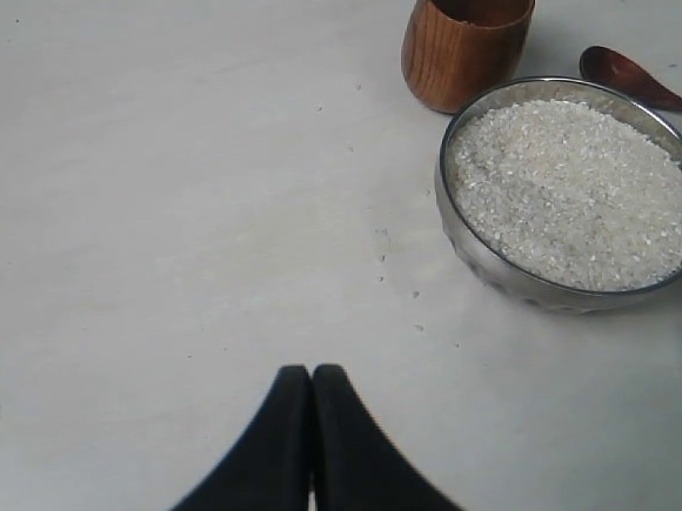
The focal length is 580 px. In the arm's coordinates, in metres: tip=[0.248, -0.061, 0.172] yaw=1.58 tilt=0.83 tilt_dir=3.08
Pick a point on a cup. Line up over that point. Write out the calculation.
Cup: pixel (463, 46)
Where the gripper would land: (279, 493)
Gap right in the image ≈ 0.104 m
Gap up in the image ≈ 0.245 m
Image right, in the arm's axes = (cos(yaw), sin(yaw)) = (cos(1.58), sin(1.58)) = (-0.009, 1.000)
Image up, in the arm's axes = (-sin(yaw), cos(yaw)) = (-1.000, -0.009)
Move = gap right · image right + gap up · image up = 0.104 · (-0.009, 1.000) + 0.245 · (-1.000, -0.009) = (-0.246, 0.102) m
New position = tip + move = (0.248, -0.061) + (-0.246, 0.102) = (0.002, 0.041) m
Distance to move = √((-0.246)² + 0.102²) = 0.266 m
Lined up before the move (within 0.02 m)? 0.266 ≥ 0.02, so no
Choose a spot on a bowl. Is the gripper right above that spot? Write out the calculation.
Bowl: pixel (489, 264)
Where the gripper would land: (279, 493)
Gap right in the image ≈ 0.101 m
Gap up in the image ≈ 0.101 m
Image right, in the arm's axes = (cos(yaw), sin(yaw)) = (cos(1.58), sin(1.58)) = (-0.009, 1.000)
Image up, in the arm's axes = (-sin(yaw), cos(yaw)) = (-1.000, -0.009)
Move = gap right · image right + gap up · image up = 0.101 · (-0.009, 1.000) + 0.101 · (-1.000, -0.009) = (-0.102, 0.100) m
New position = tip + move = (0.248, -0.061) + (-0.102, 0.100) = (0.146, 0.039) m
Distance to move = √((-0.102)² + 0.100²) = 0.143 m
Lined up (within 0.02 m)? 0.143 ≥ 0.02, so no
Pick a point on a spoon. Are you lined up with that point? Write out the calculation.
Spoon: pixel (607, 67)
Where the gripper would land: (279, 493)
Gap right in the image ≈ 0.238 m
Gap up in the image ≈ 0.295 m
Image right, in the arm's axes = (cos(yaw), sin(yaw)) = (cos(1.58), sin(1.58)) = (-0.009, 1.000)
Image up, in the arm's axes = (-sin(yaw), cos(yaw)) = (-1.000, -0.009)
Move = gap right · image right + gap up · image up = 0.238 · (-0.009, 1.000) + 0.295 · (-1.000, -0.009) = (-0.297, 0.235) m
New position = tip + move = (0.248, -0.061) + (-0.297, 0.235) = (-0.049, 0.174) m
Distance to move = √((-0.297)² + 0.235²) = 0.379 m
Lined up (within 0.02 m)? 0.379 ≥ 0.02, so no
